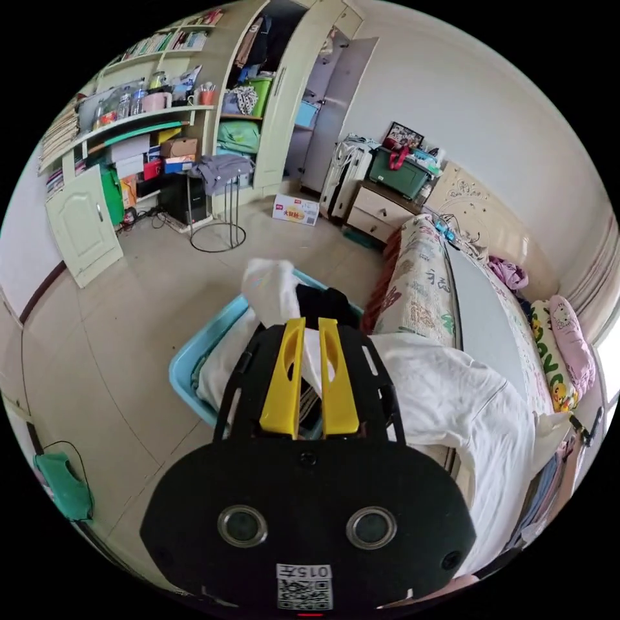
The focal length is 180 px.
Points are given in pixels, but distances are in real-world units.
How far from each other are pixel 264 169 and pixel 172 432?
81.80 inches

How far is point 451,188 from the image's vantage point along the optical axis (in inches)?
45.87

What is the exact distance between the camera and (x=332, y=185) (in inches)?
55.46

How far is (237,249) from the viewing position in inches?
43.86

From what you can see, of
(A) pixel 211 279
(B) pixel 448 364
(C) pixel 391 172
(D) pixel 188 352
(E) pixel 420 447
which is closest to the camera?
(E) pixel 420 447

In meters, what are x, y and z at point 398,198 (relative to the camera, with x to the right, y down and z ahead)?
(0.725, -1.004, 1.271)

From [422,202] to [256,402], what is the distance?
198.1cm

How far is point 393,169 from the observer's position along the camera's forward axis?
1.187m

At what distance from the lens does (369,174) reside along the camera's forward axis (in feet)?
4.448

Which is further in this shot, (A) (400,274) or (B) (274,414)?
(A) (400,274)

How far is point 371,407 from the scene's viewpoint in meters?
0.065

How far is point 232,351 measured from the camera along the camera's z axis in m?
0.464

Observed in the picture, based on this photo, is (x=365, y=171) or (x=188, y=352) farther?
(x=365, y=171)

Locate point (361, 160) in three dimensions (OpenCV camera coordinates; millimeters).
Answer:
(401, -1311, 1170)

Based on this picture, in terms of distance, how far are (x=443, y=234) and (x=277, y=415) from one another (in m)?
1.520

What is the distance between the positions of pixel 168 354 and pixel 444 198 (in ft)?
7.829

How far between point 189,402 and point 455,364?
24.21 inches

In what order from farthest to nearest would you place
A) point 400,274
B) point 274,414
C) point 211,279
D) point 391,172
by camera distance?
point 391,172
point 211,279
point 400,274
point 274,414

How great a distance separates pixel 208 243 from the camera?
3.558 feet

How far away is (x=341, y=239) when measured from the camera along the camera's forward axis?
1532mm

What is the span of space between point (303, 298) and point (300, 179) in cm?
220.2

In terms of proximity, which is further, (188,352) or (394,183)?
(394,183)

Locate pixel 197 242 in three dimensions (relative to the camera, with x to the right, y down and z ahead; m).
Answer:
(-0.820, -0.513, 1.064)
